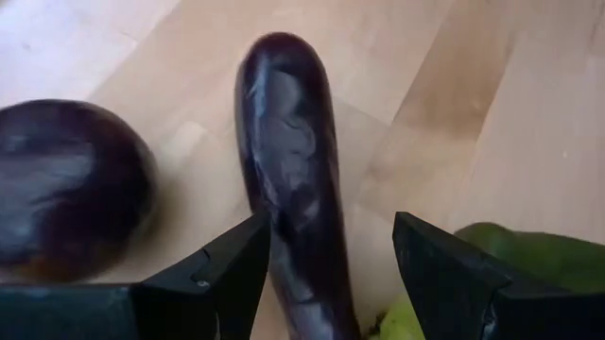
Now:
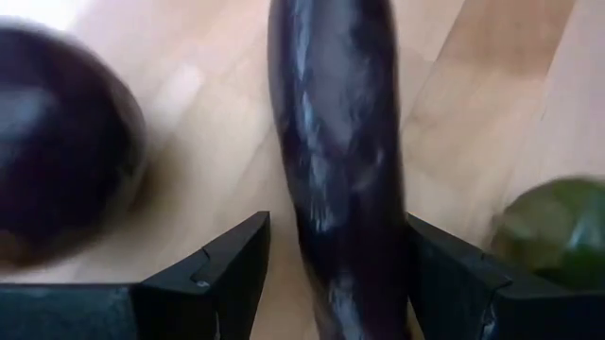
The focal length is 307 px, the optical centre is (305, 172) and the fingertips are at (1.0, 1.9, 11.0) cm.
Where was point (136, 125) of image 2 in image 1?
[152, 173]
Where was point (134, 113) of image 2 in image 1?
[151, 163]
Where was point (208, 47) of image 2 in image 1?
[206, 107]
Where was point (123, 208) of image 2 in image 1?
[139, 239]
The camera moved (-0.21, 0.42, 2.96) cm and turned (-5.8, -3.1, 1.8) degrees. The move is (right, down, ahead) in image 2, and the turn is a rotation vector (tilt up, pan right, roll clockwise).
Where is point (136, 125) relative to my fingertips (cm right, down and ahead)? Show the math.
In image 1: (152, 173)
Lens distortion: small
Without the rotation = (152, 173) rotated by (5.8, 3.1, -1.8) degrees = (171, 147)
Parallax in x = 171 − 136 = 35 px
Pixels from centre = 171 − 305 = -134 px
Depth = (focal length × move right − pixels from centre × move ahead) / parallax = (307 × (-0.21) − (-134) × 2.96) / 35 = (-64.47 − (-396.64)) / 35 = 332.17 / 35 = 9.5 cm
Right of the camera = (x − centre x) × depth / focal length = (136 − 305) × 9.5 / 307 = -5.2 cm
Down from the camera = (y − centre y) × depth / focal length = (125 − 172) × 9.5 / 307 = -1.5 cm
Offset = (right, down, depth) − fingertips = (-5.2, -1.5, 9.5) − (1.0, 1.9, 11.0) = (-6.2, -3.4, -1.5) cm
Between the fingers? no
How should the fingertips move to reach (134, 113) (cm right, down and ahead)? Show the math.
In image 1: (151, 163)
Lens distortion: small
Without the rotation = (151, 163) rotated by (5.8, 3.1, -1.8) degrees = (170, 137)
Parallax in x = 170 − 134 = 36 px
Pixels from centre = 170 − 305 = -135 px
Depth = (focal length × move right − pixels from centre × move ahead) / parallax = (307 × (-0.21) − (-135) × 2.96) / 36 = (-64.47 − (-399.6)) / 36 = 335.13 / 36 = 9.3 cm
Right of the camera = (x − centre x) × depth / focal length = (134 − 305) × 9.3 / 307 = -5.2 cm
Down from the camera = (y − centre y) × depth / focal length = (113 − 172) × 9.3 / 307 = -1.8 cm
Offset = (right, down, depth) − fingertips = (-5.2, -1.8, 9.3) − (1.0, 1.9, 11.0) = (-6.2, -3.7, -1.7) cm
Between the fingers? no
